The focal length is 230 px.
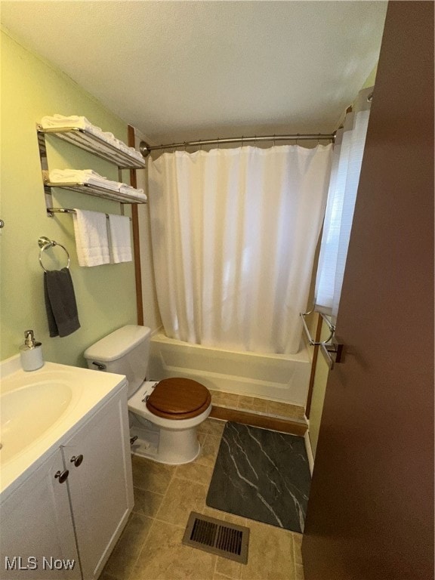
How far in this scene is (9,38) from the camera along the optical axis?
3.01 ft

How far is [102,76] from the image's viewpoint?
1164mm

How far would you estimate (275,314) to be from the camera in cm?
195

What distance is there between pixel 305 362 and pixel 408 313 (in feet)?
5.01

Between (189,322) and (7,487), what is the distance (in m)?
1.56

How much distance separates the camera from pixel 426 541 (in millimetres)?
372

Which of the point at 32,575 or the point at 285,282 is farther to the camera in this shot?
the point at 285,282

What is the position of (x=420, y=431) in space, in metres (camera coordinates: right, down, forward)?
(0.36, 0.25, 0.40)

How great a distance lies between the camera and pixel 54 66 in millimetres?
1097

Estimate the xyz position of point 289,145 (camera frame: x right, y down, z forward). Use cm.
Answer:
(53, -107, 169)

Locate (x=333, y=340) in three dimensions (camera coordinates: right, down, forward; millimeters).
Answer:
(446, 196, 877)

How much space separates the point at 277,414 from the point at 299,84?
7.22ft

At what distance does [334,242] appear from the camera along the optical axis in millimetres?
1185

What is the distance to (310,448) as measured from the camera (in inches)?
63.7

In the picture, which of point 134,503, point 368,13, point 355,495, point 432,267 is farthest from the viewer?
point 134,503

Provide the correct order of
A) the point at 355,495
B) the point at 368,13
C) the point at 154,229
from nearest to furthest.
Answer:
the point at 355,495, the point at 368,13, the point at 154,229

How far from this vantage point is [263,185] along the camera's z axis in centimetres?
173

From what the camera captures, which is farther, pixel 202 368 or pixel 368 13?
pixel 202 368

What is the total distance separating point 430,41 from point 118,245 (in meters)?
1.44

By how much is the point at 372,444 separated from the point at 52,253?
4.79 feet

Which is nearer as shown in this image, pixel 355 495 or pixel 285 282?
pixel 355 495

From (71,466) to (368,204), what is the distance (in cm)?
124

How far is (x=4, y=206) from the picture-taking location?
0.94 m
